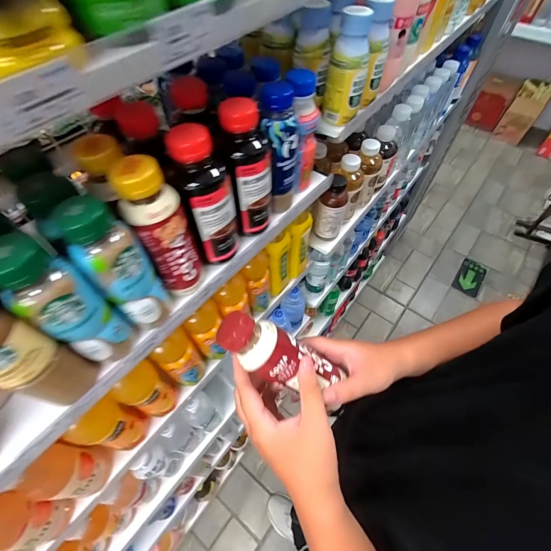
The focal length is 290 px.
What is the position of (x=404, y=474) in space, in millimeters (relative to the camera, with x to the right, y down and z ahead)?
(138, 213, 310)

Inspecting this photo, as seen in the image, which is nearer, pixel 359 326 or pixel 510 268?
pixel 359 326

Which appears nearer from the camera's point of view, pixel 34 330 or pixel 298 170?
pixel 34 330

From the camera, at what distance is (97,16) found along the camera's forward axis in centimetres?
17.4

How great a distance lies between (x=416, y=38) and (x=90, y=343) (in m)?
0.681

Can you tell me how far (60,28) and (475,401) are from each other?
0.421m

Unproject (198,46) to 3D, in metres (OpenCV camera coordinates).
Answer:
(-0.056, -0.167, 0.214)

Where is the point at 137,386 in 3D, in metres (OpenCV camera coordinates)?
(-0.188, 0.151, 0.390)

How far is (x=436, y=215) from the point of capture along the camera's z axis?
2101 mm

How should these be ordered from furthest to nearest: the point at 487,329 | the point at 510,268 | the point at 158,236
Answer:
the point at 510,268
the point at 487,329
the point at 158,236

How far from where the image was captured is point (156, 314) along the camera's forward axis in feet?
1.068

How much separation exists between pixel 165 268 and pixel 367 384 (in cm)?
26.8

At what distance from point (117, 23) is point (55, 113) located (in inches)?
2.62

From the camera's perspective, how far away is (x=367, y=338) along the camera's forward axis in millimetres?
1648

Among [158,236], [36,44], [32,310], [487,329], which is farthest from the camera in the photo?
[487,329]

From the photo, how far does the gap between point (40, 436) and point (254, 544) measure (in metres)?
1.278

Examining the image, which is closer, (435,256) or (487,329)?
(487,329)

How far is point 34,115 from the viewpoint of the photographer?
0.164m

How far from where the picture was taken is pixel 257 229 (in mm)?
421

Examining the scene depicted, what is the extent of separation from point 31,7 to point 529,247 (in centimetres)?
265.0

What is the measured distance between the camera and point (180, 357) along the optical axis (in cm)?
44.8

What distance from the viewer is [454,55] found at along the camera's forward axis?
0.874m

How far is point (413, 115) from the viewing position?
0.744 metres
